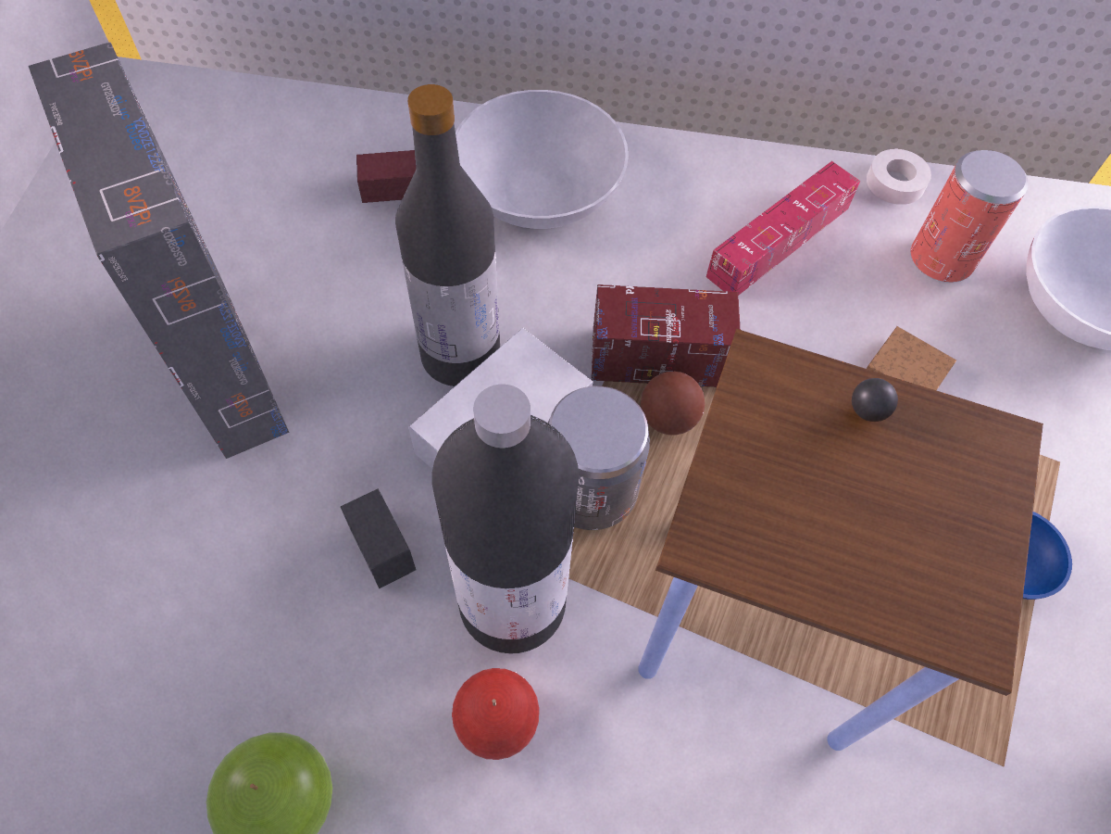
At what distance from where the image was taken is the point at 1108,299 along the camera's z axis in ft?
2.987

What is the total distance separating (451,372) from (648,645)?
0.312 meters

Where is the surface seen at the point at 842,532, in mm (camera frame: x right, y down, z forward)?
(160, 64, 506)

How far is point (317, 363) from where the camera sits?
0.856m

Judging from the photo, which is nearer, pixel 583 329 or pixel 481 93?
pixel 583 329

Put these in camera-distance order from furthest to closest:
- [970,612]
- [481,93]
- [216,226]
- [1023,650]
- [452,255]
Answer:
[481,93], [216,226], [1023,650], [452,255], [970,612]

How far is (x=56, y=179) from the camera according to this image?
37.91 inches

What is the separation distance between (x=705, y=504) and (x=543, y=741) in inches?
11.11

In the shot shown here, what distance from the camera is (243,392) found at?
74.0cm

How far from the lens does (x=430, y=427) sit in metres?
0.766

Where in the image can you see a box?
[912,360]

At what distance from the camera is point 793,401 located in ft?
1.798

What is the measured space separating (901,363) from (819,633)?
27.1 cm

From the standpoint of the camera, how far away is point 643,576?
758 millimetres

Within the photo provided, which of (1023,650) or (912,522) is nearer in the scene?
(912,522)

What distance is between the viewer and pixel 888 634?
0.478 meters

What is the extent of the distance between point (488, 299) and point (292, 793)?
0.399 metres

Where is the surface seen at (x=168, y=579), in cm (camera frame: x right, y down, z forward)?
(-31.8, 13.4, 74.8)
